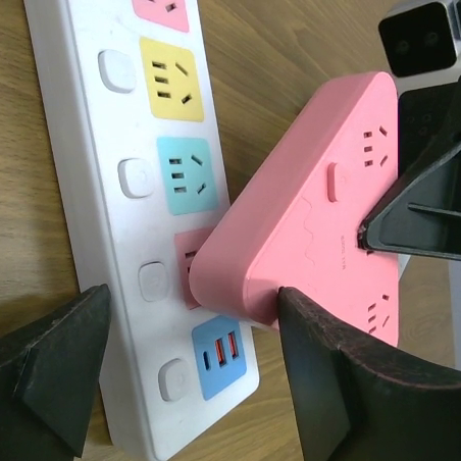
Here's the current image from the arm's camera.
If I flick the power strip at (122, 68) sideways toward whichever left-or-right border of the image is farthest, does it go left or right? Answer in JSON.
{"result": "right"}

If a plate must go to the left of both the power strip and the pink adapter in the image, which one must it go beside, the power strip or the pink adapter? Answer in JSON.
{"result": "the power strip"}

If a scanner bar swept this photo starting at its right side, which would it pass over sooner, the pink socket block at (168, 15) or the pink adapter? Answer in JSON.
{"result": "the pink adapter"}

